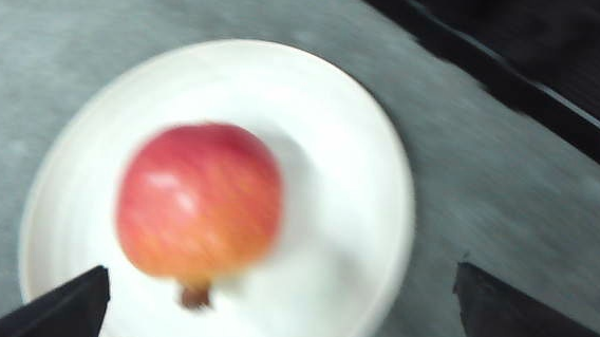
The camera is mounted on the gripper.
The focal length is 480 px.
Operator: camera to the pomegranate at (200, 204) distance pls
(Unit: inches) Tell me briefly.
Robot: From the lens, the pomegranate at (200, 204) is about 7.8 in away.
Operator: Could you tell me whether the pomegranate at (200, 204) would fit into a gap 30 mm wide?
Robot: no
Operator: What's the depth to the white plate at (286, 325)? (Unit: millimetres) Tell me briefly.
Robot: The white plate at (286, 325) appears at a camera distance of 234 mm.
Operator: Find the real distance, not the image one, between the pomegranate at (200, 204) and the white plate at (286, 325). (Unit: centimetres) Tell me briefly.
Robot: The distance of the pomegranate at (200, 204) from the white plate at (286, 325) is about 8.1 cm.
